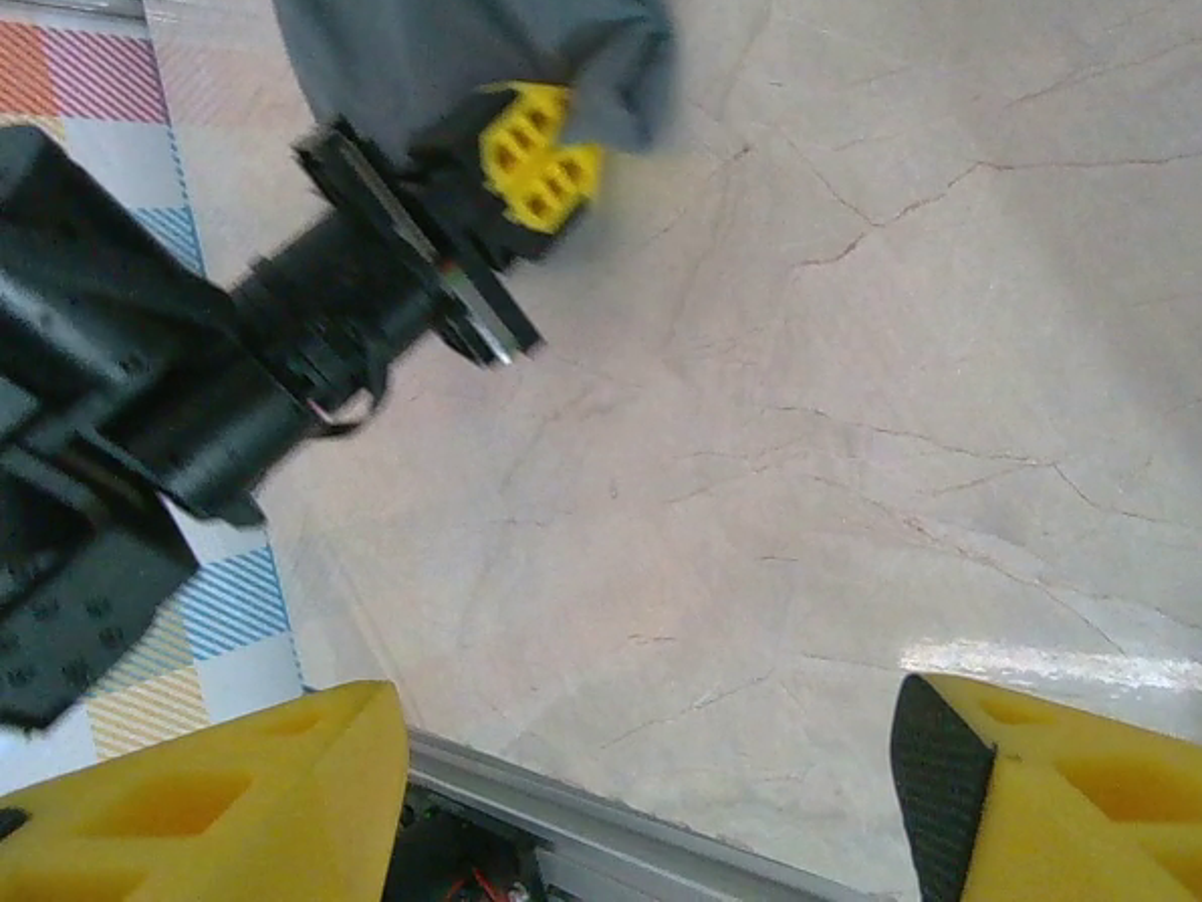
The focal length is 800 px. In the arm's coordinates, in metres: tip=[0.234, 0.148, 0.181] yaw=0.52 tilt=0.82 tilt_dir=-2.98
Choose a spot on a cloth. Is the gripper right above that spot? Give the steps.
Cloth: at (400, 23)
Going straight down, the gripper lands at: (1102, 456)
Gap right in the image ≈ -0.279 m
Gap up in the image ≈ 0.159 m
Image right, in the arm's axes = (cos(yaw), sin(yaw)) = (cos(0.52), sin(0.52)) = (0.868, 0.497)
Image up, in the arm's axes = (-sin(yaw), cos(yaw)) = (-0.497, 0.868)
Move = gap right × image right + gap up × image up = -0.279 × (0.868, 0.497) + 0.159 × (-0.497, 0.868) = (-0.321, -0.001) m
Goal = tip + move = (0.234, 0.148) + (-0.321, -0.001) = (-0.087, 0.147) m
Distance to move = √((-0.321)² + (-0.001)²) = 0.321 m
Lined up (within 0.02 m)? 0.321 ≥ 0.02, so no
